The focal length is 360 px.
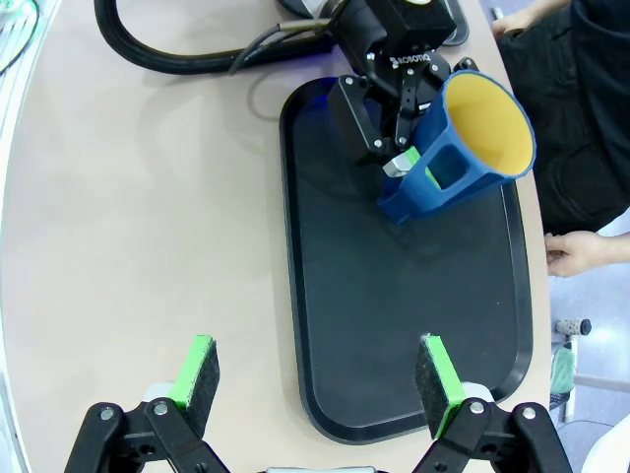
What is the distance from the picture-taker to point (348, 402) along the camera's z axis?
29.5 centimetres

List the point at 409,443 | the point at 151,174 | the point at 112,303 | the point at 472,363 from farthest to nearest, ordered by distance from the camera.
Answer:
the point at 472,363, the point at 409,443, the point at 151,174, the point at 112,303

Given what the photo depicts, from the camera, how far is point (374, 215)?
12.85 inches

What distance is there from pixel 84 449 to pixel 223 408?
22.4 centimetres

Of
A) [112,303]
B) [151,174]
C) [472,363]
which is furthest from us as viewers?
[472,363]

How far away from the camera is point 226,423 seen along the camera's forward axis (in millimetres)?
270

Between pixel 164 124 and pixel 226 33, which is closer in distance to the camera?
pixel 164 124

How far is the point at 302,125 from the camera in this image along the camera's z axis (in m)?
0.323

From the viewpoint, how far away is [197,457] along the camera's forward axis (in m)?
0.070

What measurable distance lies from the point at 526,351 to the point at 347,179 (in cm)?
27.8

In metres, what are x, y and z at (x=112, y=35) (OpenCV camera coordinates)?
(-0.173, -0.175, 0.227)

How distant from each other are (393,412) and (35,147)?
0.430 meters

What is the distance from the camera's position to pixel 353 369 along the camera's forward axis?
30.0 cm

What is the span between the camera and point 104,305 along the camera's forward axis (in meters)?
0.260

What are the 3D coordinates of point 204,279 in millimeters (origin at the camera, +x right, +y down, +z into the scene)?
(-95, 29, 284)

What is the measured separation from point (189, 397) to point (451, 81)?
219 mm

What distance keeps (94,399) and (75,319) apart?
0.235 ft

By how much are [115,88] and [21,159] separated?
0.395ft

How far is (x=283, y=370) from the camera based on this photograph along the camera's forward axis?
28.9cm

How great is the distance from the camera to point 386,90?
0.233 meters

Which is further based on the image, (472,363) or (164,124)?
(472,363)

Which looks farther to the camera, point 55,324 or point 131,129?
point 131,129

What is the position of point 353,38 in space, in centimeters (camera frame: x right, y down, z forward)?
(2.7, -15.3, 23.3)
